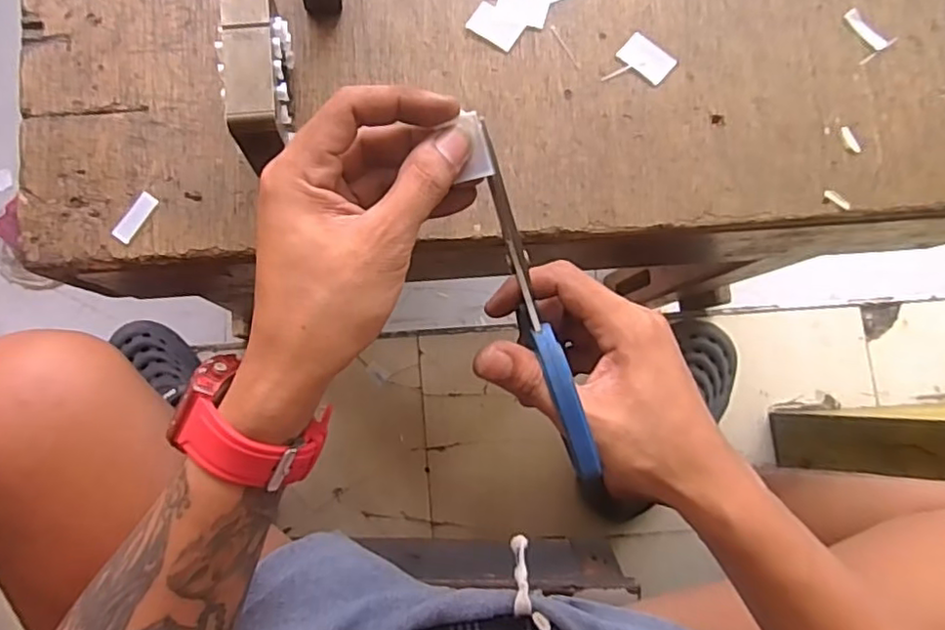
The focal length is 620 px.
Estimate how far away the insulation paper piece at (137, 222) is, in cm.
34.8
